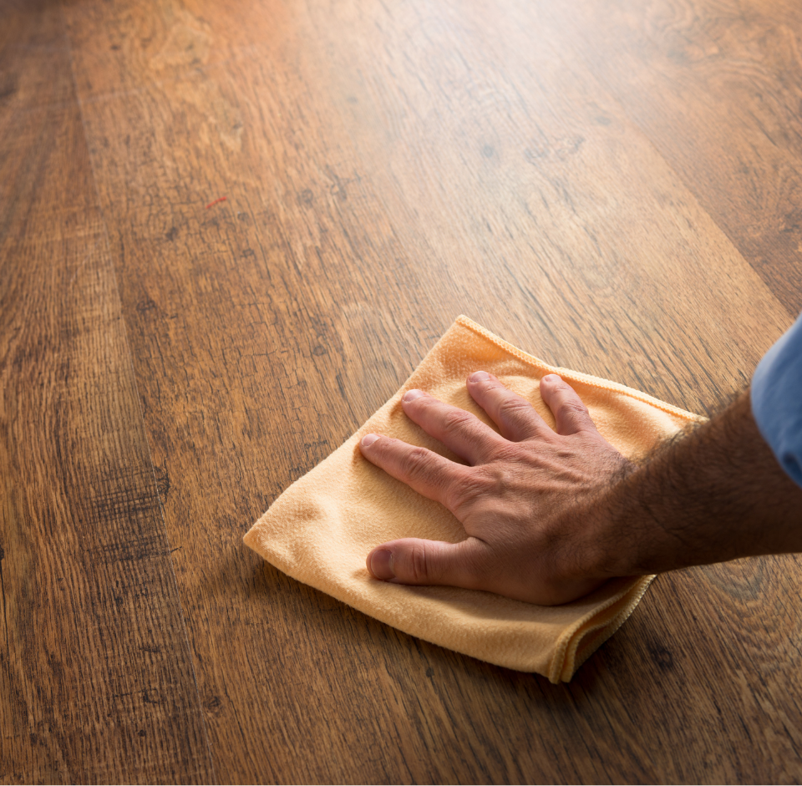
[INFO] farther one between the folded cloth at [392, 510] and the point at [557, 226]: The point at [557, 226]
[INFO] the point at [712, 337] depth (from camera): 30.6in
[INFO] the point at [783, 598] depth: 25.4in
